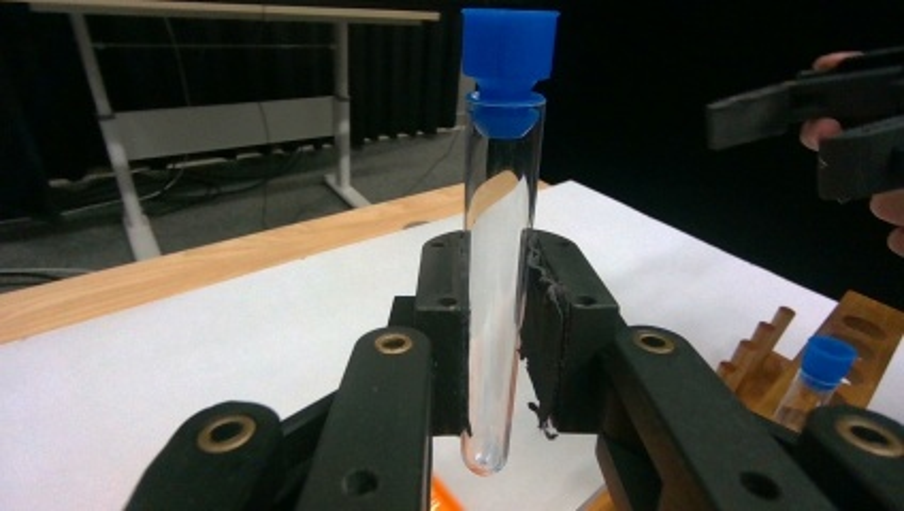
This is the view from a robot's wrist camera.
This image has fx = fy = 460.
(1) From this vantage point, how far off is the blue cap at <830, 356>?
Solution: about 18.9cm
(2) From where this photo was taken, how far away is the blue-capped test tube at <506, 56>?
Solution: about 6.5cm
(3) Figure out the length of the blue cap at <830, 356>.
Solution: about 2.3cm
